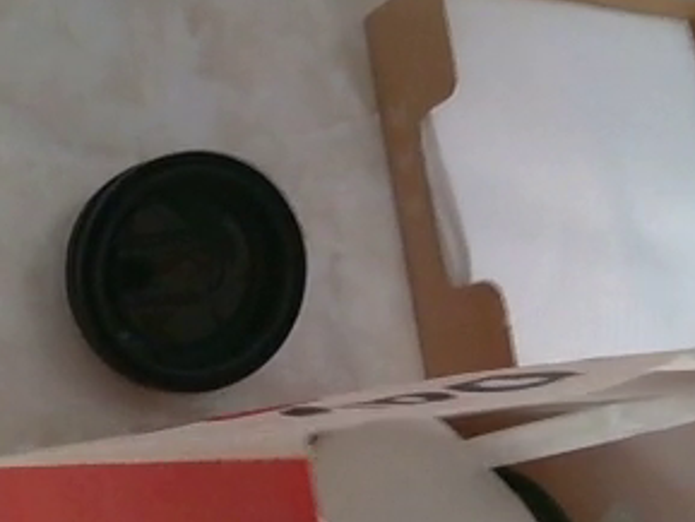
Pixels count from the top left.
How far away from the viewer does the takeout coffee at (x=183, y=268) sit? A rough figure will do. 0.36m
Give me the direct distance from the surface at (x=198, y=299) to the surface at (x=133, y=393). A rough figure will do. 0.04m
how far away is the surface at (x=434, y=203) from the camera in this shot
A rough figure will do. 0.43m
